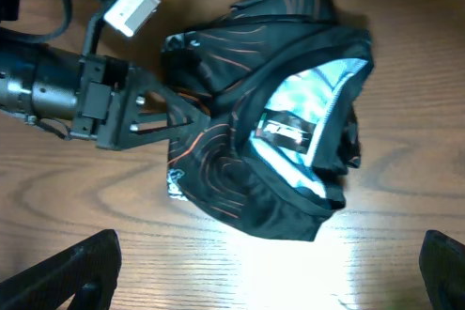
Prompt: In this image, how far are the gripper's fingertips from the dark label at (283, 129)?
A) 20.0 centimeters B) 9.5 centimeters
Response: A

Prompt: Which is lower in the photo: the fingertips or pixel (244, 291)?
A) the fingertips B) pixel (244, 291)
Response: B

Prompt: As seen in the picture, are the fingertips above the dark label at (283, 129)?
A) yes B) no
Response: B

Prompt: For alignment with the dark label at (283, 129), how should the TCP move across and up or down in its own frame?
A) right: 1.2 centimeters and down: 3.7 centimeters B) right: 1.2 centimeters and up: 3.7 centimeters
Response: A

